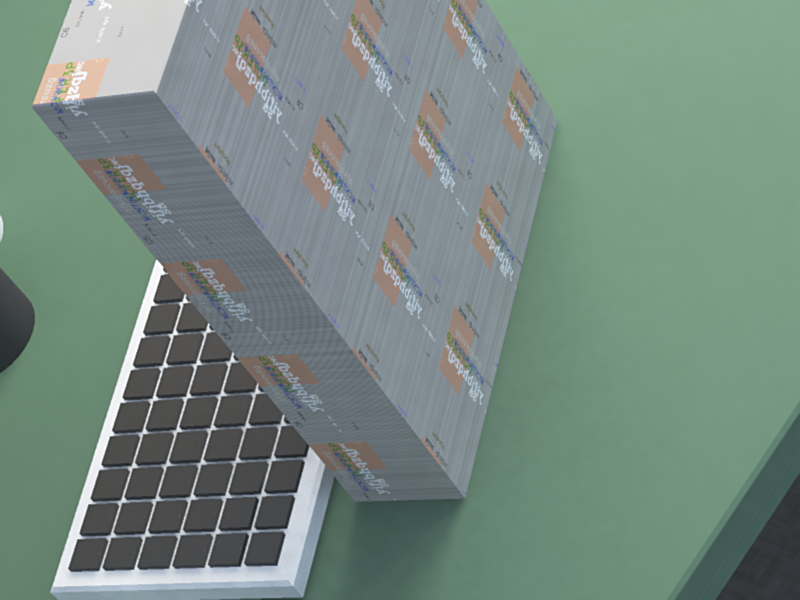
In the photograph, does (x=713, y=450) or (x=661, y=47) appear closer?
(x=713, y=450)

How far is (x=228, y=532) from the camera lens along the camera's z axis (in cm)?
122.6

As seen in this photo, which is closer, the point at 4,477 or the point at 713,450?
the point at 713,450

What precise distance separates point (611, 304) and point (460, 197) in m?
0.086

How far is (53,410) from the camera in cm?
134.1

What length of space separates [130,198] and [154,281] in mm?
291

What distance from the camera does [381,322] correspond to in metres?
1.137

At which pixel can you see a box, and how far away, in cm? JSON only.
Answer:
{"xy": [324, 202], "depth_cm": 110.0}

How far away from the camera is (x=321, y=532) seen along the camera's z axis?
4.008 ft

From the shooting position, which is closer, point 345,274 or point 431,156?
point 345,274

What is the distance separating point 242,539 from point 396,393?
4.75 inches

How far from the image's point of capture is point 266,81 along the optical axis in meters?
1.064

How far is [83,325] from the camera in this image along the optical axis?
4.489 ft

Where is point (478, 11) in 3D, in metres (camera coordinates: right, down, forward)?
(0.036, -0.133, 1.239)

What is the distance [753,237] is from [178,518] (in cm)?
29.2

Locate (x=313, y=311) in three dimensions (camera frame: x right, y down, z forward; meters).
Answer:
(-0.035, 0.005, 1.094)

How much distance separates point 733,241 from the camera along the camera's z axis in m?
1.219

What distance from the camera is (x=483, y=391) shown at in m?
1.220
